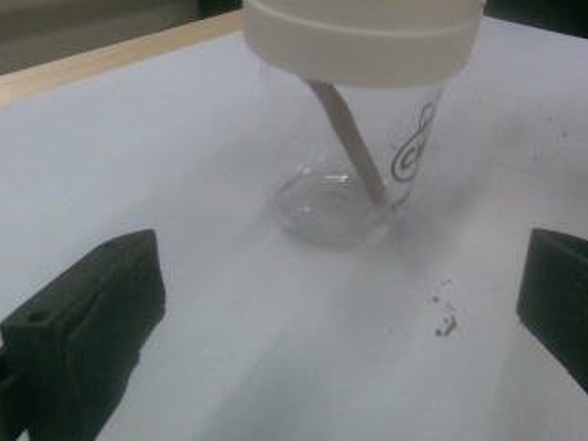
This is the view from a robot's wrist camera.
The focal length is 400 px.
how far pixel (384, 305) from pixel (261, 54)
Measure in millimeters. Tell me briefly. Roughly 110mm.
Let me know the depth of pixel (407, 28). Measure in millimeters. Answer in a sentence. I'd estimate 114mm.
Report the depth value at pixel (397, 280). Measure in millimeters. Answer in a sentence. It's roughly 177mm from the lens.
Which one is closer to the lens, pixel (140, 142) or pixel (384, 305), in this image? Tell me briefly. Pixel (384, 305).
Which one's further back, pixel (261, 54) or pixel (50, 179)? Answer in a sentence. Pixel (50, 179) is further.
